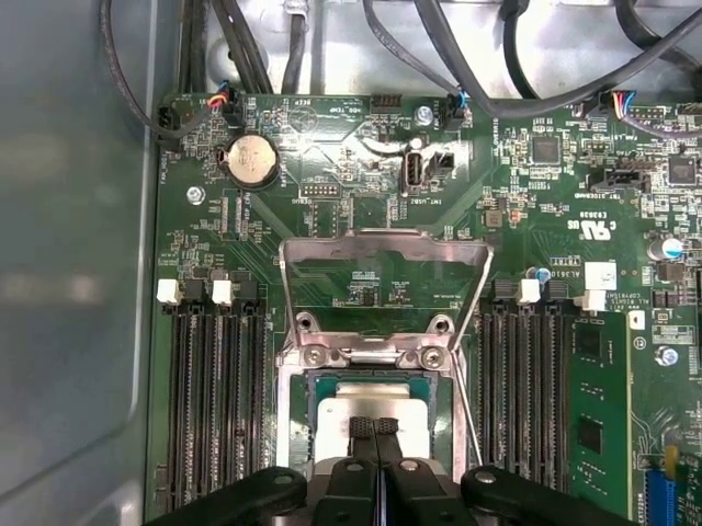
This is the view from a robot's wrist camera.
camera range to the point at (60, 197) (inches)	4.9
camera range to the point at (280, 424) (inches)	6.8
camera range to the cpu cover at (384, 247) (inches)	6.8
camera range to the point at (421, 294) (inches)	7.0
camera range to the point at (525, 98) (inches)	7.5
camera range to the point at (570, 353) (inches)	6.7
